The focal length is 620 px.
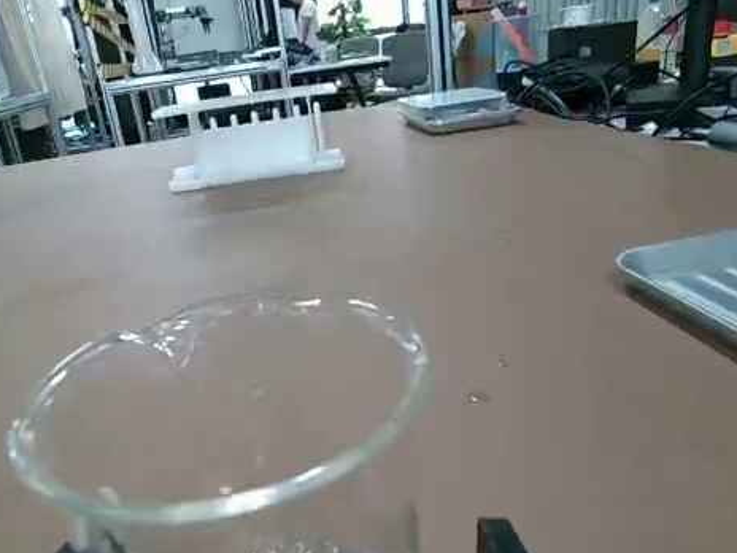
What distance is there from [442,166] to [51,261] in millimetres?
433

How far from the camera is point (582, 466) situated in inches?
8.86

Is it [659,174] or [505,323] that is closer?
[505,323]

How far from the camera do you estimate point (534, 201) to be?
553 mm

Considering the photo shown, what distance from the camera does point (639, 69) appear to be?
3.427ft

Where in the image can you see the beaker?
[221, 415]

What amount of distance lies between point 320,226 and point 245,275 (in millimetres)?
120

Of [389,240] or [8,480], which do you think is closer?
[8,480]

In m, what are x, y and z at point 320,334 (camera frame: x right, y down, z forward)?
(-0.016, 0.019, 0.197)

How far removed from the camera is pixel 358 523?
177 millimetres

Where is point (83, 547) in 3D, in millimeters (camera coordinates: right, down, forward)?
(-60, 57, 123)

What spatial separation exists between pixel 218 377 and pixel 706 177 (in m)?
0.52

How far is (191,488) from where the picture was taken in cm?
17.0

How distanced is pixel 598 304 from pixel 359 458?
0.780ft

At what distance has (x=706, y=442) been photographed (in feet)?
0.76

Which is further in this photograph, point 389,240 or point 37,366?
point 389,240

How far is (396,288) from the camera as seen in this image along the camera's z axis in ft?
1.32

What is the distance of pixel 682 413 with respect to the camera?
247 mm
